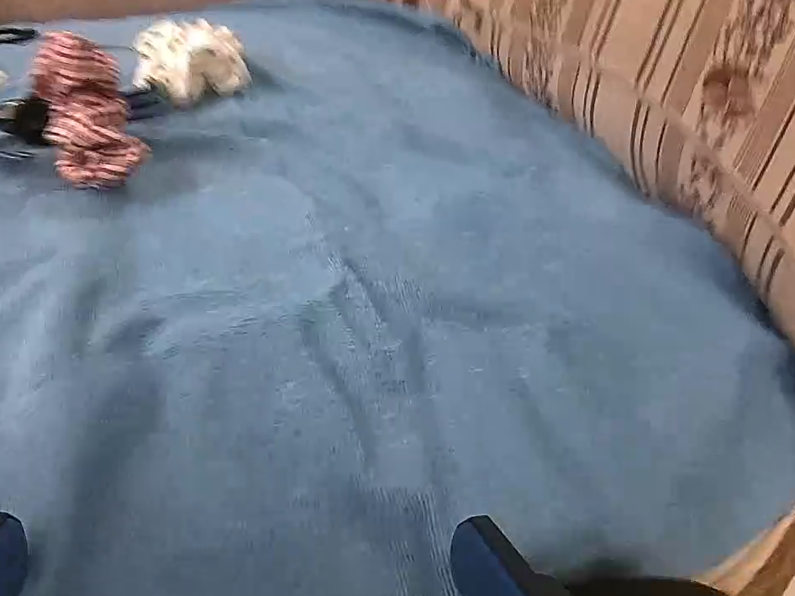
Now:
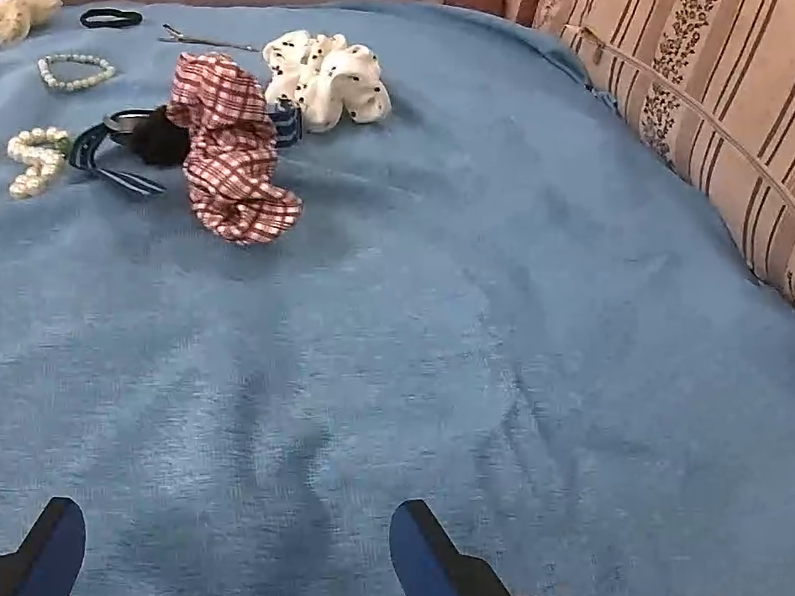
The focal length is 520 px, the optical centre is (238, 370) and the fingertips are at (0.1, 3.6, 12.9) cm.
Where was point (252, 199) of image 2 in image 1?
[99, 145]
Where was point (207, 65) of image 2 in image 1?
[58, 41]
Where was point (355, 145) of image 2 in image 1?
[216, 111]
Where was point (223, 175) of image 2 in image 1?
[75, 128]
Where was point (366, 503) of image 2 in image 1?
[192, 365]
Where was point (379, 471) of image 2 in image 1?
[204, 338]
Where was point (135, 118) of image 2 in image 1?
[17, 106]
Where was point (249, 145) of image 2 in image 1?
[97, 102]
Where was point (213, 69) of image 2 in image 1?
[62, 42]
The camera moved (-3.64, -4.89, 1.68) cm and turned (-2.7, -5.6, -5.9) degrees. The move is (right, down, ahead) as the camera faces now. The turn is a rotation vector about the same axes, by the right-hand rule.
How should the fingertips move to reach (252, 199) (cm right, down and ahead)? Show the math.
In image 1: (99, 145)
Lens distortion: too large to triangulate
Depth by eye ≈ 18.6 cm
Right of the camera ≈ 0.5 cm
Down from the camera ≈ -6.4 cm
From the fingertips = (right, down, depth) - fingertips = (0.5, -6.4, 18.6) - (0.1, 3.6, 12.9) = (0.4, -10.0, 5.7) cm
Between the fingers? no
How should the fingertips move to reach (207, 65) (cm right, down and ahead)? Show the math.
In image 1: (58, 41)
Lens distortion: too large to triangulate
Depth by eye ≈ 18.6 cm
Right of the camera ≈ -1.3 cm
Down from the camera ≈ -12.5 cm
From the fingertips = (right, down, depth) - fingertips = (-1.3, -12.5, 18.6) - (0.1, 3.6, 12.9) = (-1.4, -16.1, 5.7) cm
Between the fingers? no
